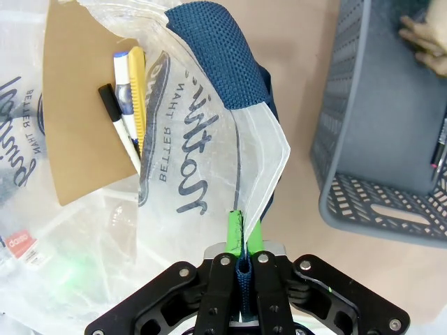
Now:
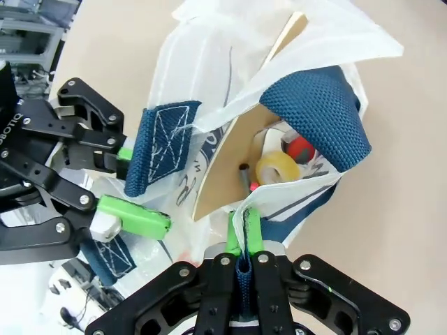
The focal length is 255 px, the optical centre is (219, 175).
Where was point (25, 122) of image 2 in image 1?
out of view
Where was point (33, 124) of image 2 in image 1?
out of view
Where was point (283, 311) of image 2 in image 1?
on the gripper
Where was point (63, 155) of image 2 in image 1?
out of view
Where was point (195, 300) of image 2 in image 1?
on the gripper
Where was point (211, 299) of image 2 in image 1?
on the gripper
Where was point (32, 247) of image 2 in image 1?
out of view
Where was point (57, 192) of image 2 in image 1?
out of view
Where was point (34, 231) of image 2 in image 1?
out of view
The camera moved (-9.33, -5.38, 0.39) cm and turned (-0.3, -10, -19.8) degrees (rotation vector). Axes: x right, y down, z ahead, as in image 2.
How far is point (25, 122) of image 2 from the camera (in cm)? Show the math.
Match in image 1: out of view, so can't triangulate
Depth ≈ 13.0 cm
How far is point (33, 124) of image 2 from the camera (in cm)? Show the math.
Match in image 1: out of view, so can't triangulate
Depth ≈ 13.0 cm
